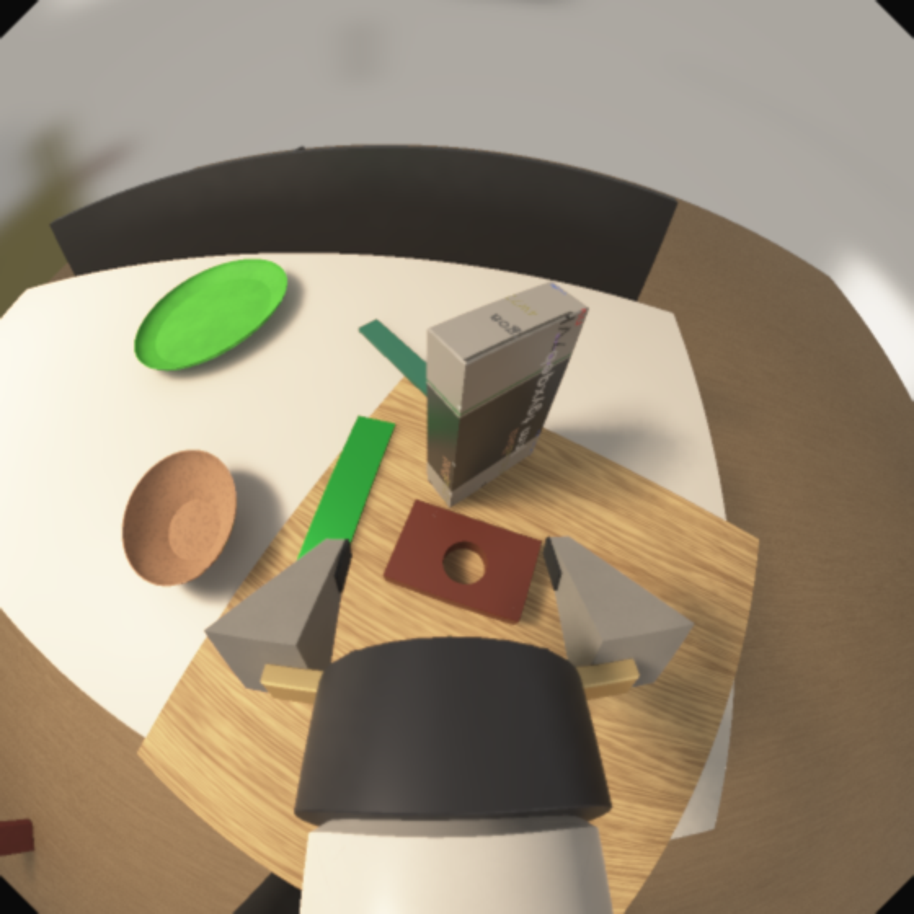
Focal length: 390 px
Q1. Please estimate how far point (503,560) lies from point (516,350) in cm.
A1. 13

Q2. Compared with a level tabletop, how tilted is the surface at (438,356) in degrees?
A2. 90

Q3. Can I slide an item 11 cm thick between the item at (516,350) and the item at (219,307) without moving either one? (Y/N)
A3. Y

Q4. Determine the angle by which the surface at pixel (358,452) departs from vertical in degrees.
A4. 90

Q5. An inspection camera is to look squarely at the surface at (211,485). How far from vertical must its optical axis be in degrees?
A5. 41

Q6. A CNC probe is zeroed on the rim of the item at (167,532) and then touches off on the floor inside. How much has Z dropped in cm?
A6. 3

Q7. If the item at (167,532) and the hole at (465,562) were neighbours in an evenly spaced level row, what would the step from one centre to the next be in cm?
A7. 20

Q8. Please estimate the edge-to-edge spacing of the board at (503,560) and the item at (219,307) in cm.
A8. 24

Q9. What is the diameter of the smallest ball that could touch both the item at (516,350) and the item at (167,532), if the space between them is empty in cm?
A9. 13

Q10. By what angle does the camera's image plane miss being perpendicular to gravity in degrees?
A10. 31

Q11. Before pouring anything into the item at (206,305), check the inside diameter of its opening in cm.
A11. 20

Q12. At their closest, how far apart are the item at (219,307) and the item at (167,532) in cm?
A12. 11

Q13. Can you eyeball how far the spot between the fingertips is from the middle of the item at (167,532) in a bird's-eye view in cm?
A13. 19

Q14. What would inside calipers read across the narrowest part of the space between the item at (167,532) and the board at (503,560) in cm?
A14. 10

